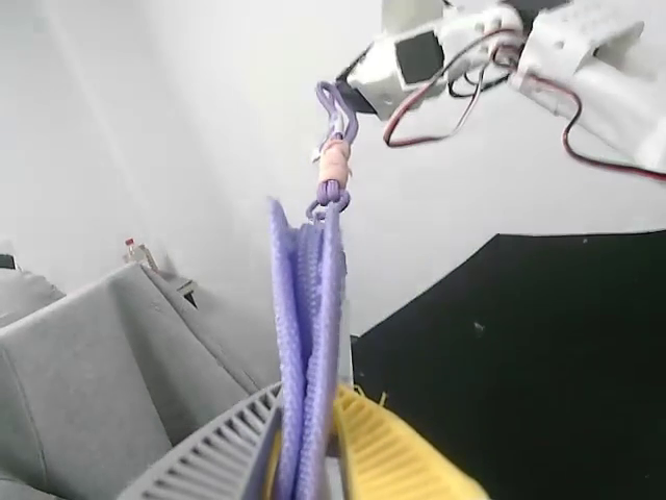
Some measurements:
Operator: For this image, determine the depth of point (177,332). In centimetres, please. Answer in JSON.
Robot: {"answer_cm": 76.7}
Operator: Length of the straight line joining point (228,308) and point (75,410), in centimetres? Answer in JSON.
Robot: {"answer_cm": 143.5}
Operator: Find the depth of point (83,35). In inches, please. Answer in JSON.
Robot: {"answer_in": 67.3}
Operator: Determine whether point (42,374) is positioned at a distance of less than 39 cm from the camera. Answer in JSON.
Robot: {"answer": false}
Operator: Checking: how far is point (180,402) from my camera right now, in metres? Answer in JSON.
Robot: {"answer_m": 0.747}
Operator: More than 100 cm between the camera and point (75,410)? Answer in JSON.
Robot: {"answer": false}
